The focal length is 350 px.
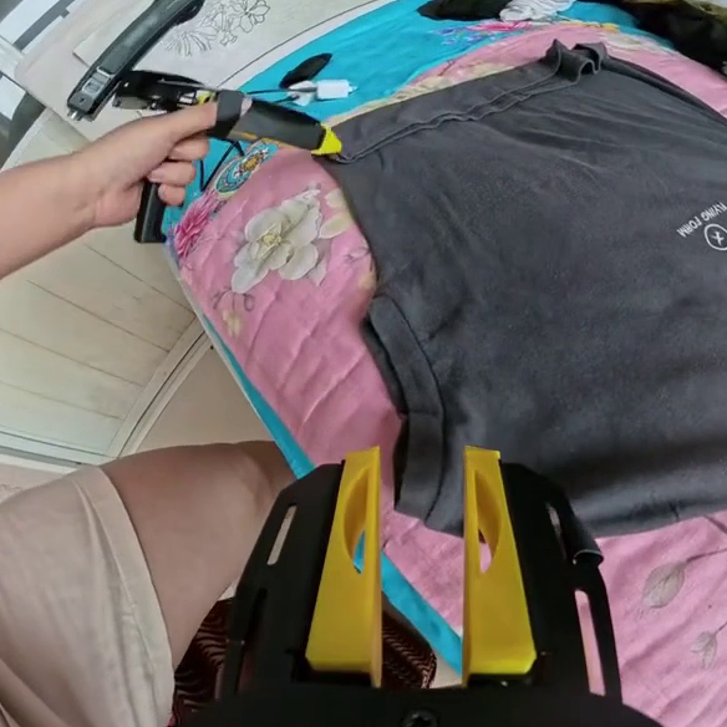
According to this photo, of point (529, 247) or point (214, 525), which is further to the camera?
point (214, 525)

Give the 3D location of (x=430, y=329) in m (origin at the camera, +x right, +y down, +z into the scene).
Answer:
(0.043, -0.023, 0.231)

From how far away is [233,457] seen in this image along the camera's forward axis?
34.2 centimetres

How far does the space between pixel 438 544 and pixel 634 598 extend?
0.399 ft

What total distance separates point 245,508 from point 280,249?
0.246 meters

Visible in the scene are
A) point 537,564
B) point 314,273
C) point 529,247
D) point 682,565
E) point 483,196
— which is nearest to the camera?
point 537,564

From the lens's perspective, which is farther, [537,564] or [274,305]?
[274,305]

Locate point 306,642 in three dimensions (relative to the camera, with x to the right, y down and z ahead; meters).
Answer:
(-0.013, 0.052, 0.053)

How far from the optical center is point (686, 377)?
14.9 cm

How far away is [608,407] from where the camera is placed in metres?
0.165

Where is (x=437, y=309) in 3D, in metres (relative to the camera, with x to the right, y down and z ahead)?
(0.049, -0.037, 0.234)

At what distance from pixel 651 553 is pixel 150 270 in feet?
4.092

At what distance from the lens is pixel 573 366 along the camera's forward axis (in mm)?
183

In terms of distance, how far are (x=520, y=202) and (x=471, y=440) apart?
0.184 metres

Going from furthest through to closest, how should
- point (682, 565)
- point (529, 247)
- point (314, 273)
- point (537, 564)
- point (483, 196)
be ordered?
point (314, 273)
point (483, 196)
point (529, 247)
point (682, 565)
point (537, 564)

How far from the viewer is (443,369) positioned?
0.218 meters

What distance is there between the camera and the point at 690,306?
0.164 metres

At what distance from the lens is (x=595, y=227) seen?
21.1 cm

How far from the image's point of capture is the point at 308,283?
0.302 metres

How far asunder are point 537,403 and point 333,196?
0.266 metres

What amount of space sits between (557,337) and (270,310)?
0.766ft

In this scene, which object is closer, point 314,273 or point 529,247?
point 529,247

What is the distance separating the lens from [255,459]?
1.175 feet
